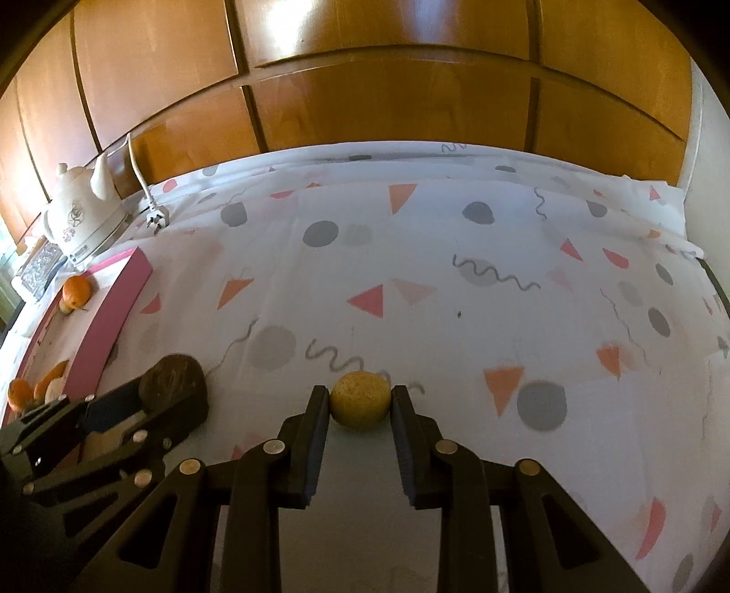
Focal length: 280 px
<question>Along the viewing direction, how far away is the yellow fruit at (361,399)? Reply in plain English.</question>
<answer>I'd estimate 0.109 m.</answer>
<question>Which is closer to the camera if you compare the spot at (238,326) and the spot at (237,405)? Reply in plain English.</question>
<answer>The spot at (237,405) is closer.</answer>
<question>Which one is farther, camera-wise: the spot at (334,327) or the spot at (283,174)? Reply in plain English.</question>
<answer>The spot at (283,174) is more distant.</answer>
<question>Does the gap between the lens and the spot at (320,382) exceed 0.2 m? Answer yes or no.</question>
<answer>no</answer>
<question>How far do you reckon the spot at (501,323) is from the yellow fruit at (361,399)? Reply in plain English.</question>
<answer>The distance is about 0.098 m.</answer>
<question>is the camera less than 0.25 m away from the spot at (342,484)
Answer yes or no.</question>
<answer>yes</answer>
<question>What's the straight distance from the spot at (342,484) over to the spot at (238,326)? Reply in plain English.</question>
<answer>0.116 m</answer>
